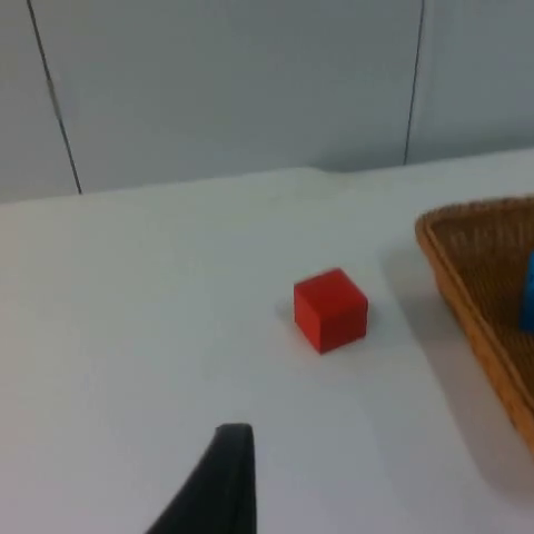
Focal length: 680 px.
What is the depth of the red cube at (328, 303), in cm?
58.9
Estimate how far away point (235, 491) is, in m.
0.09
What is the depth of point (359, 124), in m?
0.81
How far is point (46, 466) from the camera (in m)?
0.51
